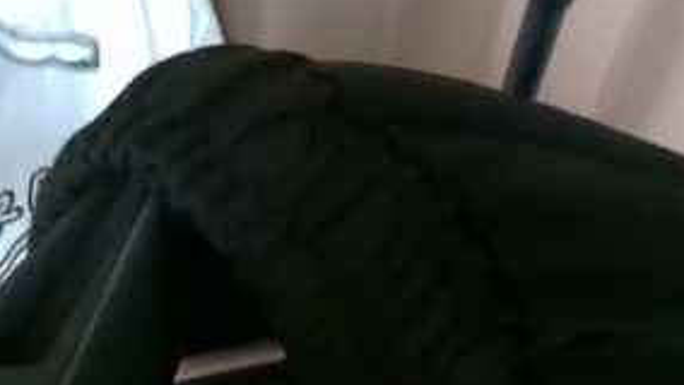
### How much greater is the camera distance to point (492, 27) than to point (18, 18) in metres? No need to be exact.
Around 0.12m.

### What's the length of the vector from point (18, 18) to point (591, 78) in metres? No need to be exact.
Around 0.48m.

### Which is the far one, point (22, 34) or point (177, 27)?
Point (177, 27).

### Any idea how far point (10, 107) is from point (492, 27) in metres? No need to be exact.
Around 0.38m.

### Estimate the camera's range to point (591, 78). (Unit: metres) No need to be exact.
Around 0.71m.

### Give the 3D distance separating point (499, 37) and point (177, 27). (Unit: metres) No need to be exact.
Around 0.27m.

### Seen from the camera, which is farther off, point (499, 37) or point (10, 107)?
Point (499, 37).

